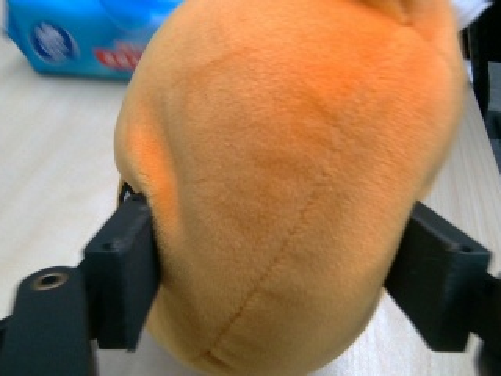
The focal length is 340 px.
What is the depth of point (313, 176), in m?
0.067
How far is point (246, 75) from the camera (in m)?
0.069
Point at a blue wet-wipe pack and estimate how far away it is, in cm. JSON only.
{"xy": [77, 36], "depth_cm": 23.6}
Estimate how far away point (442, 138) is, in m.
0.069
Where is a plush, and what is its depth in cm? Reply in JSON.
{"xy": [291, 110], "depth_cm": 6.7}
